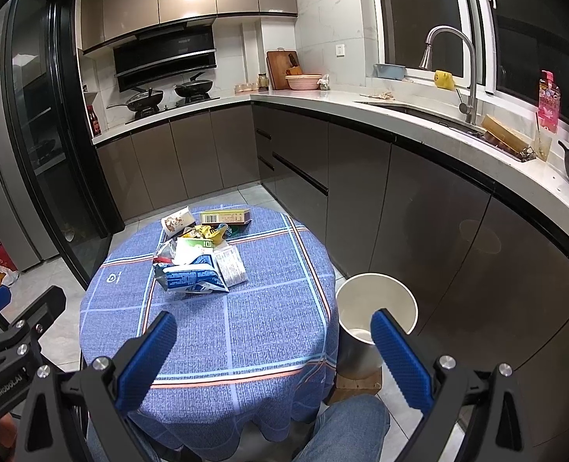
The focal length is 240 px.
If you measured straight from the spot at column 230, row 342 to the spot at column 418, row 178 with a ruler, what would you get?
approx 603 mm
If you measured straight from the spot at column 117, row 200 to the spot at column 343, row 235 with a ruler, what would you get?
approx 1714 mm
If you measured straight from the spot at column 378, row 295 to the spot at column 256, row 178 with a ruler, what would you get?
approx 1659 mm
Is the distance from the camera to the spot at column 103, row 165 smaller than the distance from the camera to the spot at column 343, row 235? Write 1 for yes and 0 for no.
0
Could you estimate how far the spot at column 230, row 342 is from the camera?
The depth is 336 mm.
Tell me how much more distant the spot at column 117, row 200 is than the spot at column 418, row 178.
Roughly 1013 mm farther from the camera.
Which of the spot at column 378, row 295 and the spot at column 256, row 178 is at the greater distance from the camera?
the spot at column 256, row 178
